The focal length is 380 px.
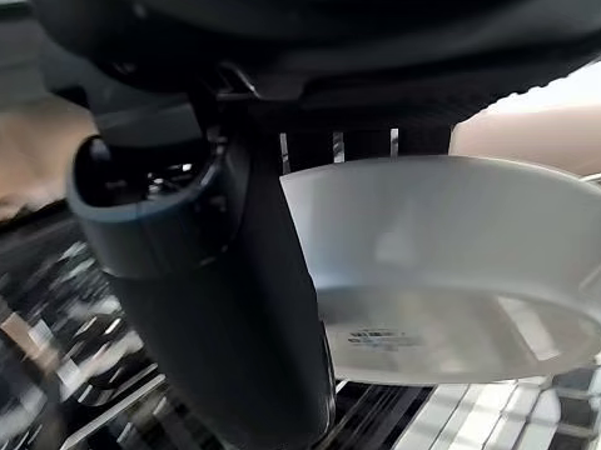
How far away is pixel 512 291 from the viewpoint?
0.279ft

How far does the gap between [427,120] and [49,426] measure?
0.758 feet

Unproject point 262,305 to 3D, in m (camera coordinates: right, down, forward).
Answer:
(-0.007, 0.014, 0.065)

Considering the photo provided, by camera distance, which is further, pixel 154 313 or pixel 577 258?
pixel 577 258

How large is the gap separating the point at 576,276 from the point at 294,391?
0.242 feet

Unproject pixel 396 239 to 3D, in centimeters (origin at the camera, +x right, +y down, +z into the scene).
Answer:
(2.3, 0.3, 9.0)

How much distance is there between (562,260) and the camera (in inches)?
3.53

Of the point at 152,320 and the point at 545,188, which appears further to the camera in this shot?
the point at 545,188

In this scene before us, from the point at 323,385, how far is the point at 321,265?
2.8 cm

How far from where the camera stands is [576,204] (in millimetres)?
88

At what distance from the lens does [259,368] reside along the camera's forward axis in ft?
0.23

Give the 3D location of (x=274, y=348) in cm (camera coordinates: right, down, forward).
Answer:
(-0.5, 2.3, 7.0)

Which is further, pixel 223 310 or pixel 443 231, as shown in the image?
pixel 443 231

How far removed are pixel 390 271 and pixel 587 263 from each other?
51mm

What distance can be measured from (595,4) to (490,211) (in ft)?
0.17

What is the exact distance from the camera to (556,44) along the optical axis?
0.159ft

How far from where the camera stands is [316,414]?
88 mm

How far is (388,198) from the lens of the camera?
3.59 inches

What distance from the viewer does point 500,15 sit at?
0.04 metres

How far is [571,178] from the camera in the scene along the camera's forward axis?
0.09 meters

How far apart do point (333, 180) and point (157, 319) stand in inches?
2.01
